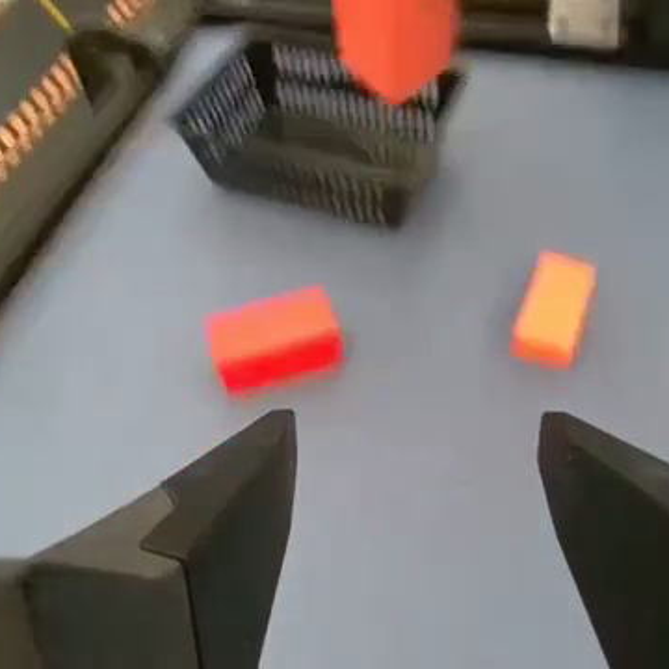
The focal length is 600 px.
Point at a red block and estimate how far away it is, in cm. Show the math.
Location: (275, 341)
Edges: (213, 357), (336, 323)
Span in pixels = sqrt((336 - 213)**2 + (357 - 323)**2) = 128 px
Actual span ~ 6.2 cm
Depth = focal length * actual span / span in pixels = 600 * 6.2 / 128 = 29.1 cm
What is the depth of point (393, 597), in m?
0.253
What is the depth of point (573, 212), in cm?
37.2
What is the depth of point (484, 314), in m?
0.332
